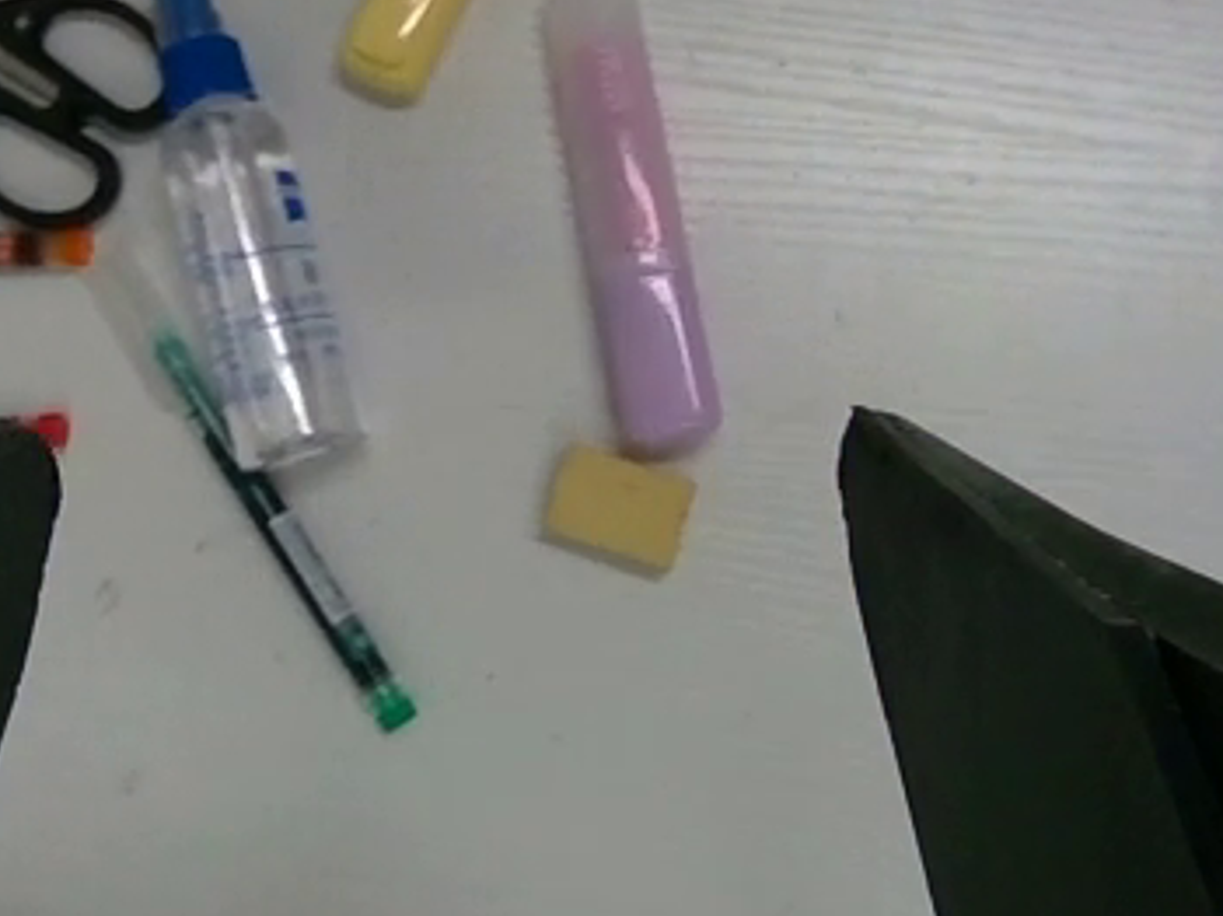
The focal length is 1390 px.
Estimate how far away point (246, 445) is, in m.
0.33
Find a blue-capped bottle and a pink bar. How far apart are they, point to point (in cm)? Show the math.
Blue-capped bottle: pixel (232, 180), depth ≈ 33.7 cm
Pink bar: pixel (592, 22), depth ≈ 34.8 cm
Offset across the image ≈ 9.7 cm
Depth offset = 34.8 - 33.7 = 1.1 cm
Distance = √(offset across the image² + depth offset²) = √(9.7² + 1.1²) = 9.8 cm
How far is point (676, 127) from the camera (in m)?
0.35
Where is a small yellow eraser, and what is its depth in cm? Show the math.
Location: (613, 508)
Opposite edges: (554, 492), (682, 526)
Apparent span = √((682 - 554)² + (526 - 492)²) = 132 px
True span ≈ 3.1 cm
Depth = focal length × true span / apparent span = 1390 × 3.1 / 132 = 32.6 cm
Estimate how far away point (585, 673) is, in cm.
33.5
